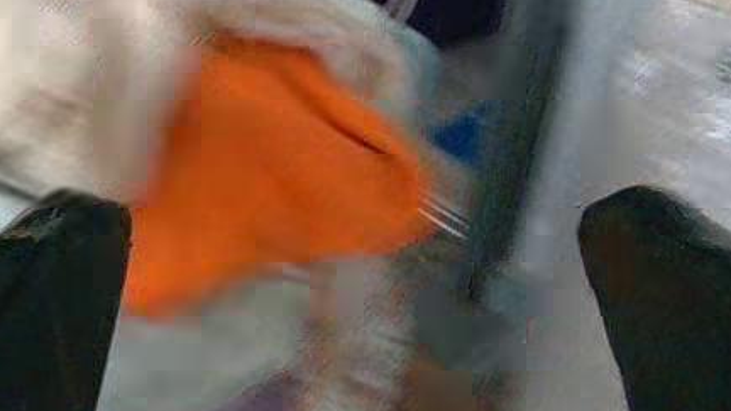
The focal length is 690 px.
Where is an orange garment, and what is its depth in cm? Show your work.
Location: (281, 171)
Endpoints: (215, 37), (282, 263)
Span in the image = sqrt((282 - 215)**2 + (263 - 37)**2) = 236 px
Actual span ~ 11.1 cm
Depth = focal length * actual span / span in the image = 690 * 11.1 / 236 = 32.5 cm
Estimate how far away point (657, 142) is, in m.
0.326
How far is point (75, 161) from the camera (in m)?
0.281
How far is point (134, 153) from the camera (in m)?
0.295
